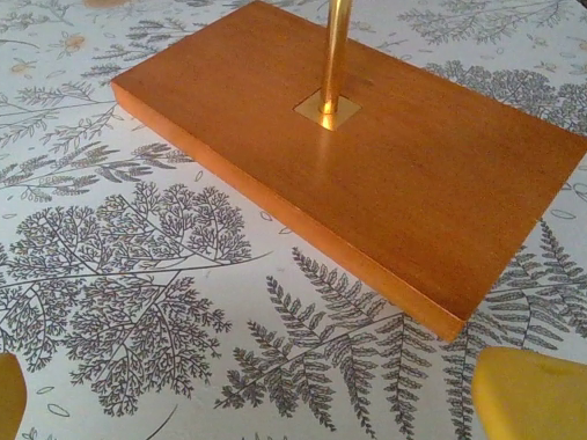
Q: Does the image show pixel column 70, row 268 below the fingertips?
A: no
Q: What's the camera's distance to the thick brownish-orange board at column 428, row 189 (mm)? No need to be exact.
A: 192
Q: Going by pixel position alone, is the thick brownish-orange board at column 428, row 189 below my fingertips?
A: no
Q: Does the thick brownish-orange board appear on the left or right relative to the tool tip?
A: right
